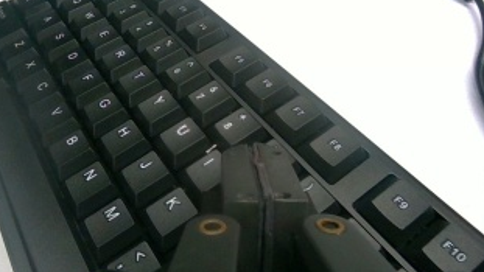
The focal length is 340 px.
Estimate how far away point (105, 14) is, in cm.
18.1
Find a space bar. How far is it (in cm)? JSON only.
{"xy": [50, 244], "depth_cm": 11.3}
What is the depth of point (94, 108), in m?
0.141
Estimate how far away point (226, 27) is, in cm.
16.4
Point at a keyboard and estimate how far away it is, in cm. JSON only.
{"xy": [114, 86], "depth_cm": 15.1}
